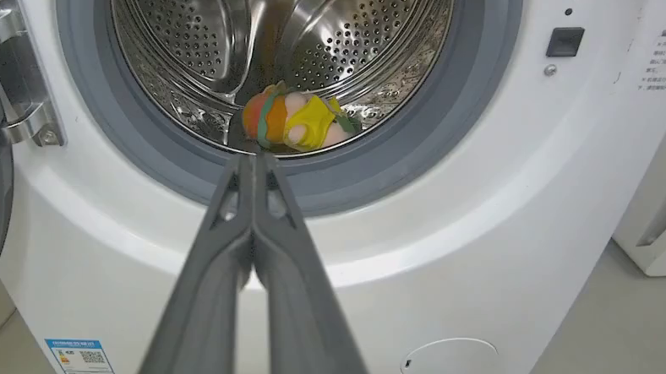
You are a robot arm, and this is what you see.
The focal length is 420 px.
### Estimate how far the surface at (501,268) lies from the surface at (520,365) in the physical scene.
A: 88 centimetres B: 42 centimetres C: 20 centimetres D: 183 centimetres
C: 20 centimetres

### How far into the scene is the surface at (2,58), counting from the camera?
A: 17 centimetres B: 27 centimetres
B: 27 centimetres

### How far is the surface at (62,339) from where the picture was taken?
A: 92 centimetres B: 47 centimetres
B: 47 centimetres

